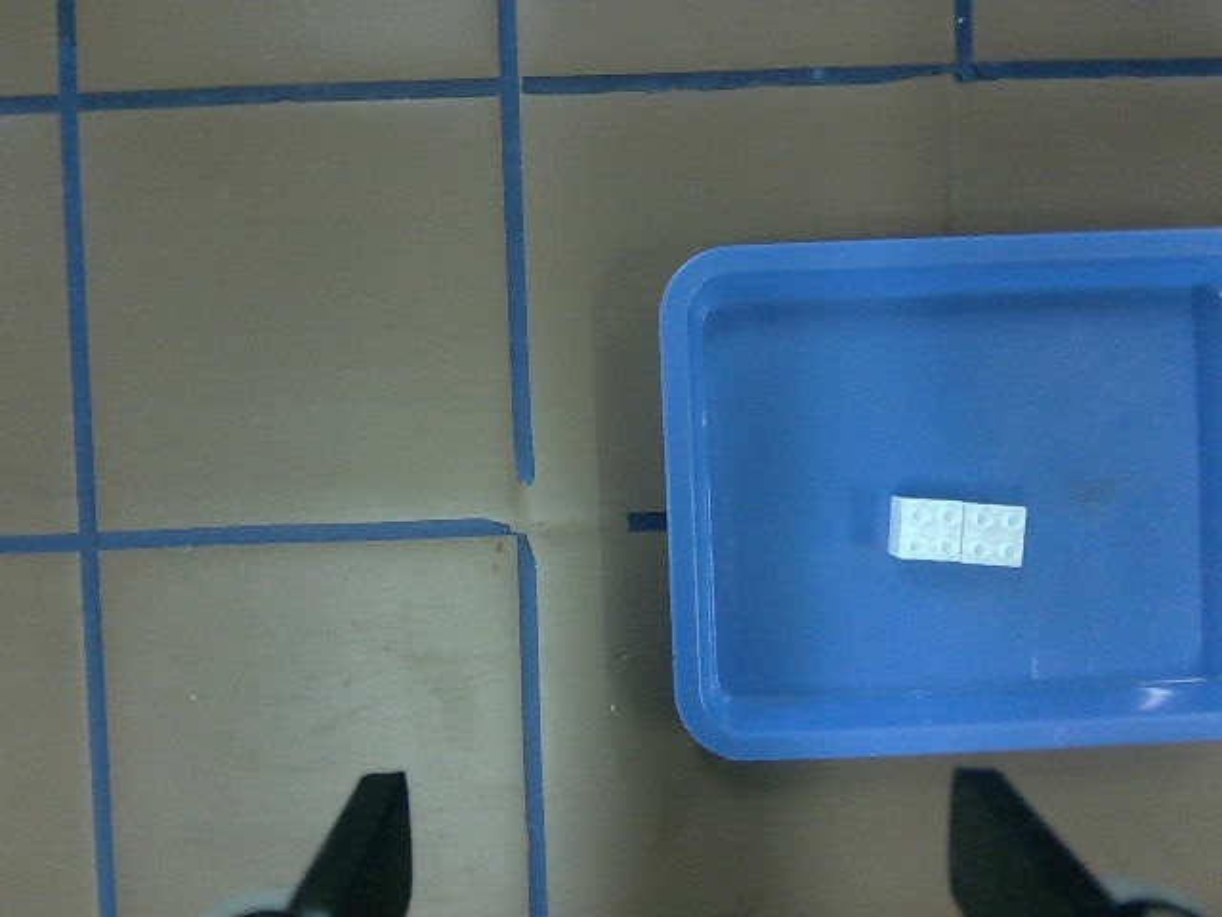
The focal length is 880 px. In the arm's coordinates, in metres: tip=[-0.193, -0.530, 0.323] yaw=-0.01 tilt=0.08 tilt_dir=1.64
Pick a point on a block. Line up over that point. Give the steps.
Block: pixel (927, 526)
Spot straight below the gripper: (643, 548)
Gap right in the picture ≈ 0.149 m
Gap up in the picture ≈ 0.012 m
Picture right, in the arm's axes = (cos(yaw), sin(yaw)) = (cos(-0.01), sin(-0.01)) = (1.000, -0.010)
Picture up, in the arm's axes = (-sin(yaw), cos(yaw)) = (0.010, 1.000)
Move = gap right × picture right + gap up × picture up = 0.149 × (1.000, -0.010) + 0.012 × (0.010, 1.000) = (0.149, 0.011) m
New position = tip + move = (-0.193, -0.530) + (0.149, 0.011) = (-0.044, -0.519) m
Length of the move = √(0.149² + 0.011²) = 0.149 m
Already lined up (within 0.02 m)? 0.149 ≥ 0.02, so no
